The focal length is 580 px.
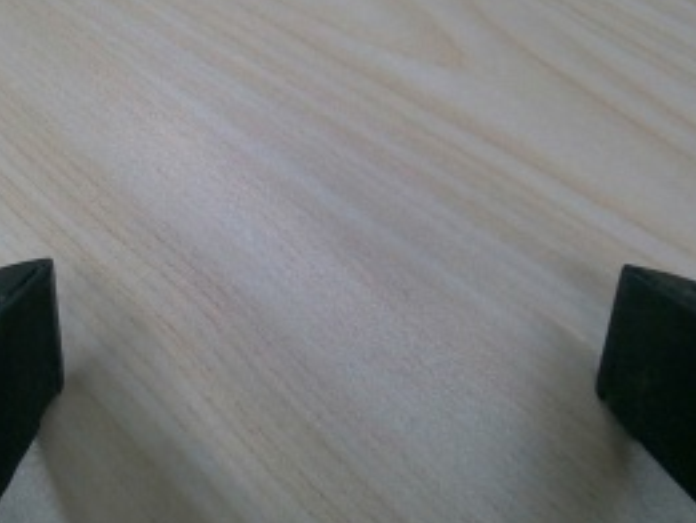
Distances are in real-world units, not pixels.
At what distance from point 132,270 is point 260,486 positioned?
0.146 ft

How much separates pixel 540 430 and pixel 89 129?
10.3 cm

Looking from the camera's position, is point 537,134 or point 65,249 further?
point 537,134

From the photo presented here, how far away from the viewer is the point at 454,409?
0.101 meters

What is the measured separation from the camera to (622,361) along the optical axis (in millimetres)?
87

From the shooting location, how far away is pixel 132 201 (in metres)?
0.110

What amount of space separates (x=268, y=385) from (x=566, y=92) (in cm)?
9.2

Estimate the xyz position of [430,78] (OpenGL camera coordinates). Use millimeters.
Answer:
(18, 41, -132)

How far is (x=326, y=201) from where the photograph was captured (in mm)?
115

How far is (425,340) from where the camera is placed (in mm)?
105

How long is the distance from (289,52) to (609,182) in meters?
0.073

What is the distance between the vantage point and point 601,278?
11.5 cm

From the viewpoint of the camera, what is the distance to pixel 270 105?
12.4cm

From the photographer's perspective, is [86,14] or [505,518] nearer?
[505,518]

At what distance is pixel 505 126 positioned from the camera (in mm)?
128

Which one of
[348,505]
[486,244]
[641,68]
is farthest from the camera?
[641,68]

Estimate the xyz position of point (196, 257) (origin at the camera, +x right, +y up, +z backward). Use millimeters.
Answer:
(-29, 1, -106)

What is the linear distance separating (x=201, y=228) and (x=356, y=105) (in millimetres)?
44

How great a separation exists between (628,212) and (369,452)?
0.071 metres

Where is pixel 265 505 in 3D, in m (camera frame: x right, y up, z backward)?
(-0.013, -0.038, -0.090)

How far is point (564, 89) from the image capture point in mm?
134

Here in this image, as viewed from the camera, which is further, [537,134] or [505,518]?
[537,134]

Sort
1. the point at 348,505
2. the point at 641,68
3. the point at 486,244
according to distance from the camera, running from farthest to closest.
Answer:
the point at 641,68 → the point at 486,244 → the point at 348,505
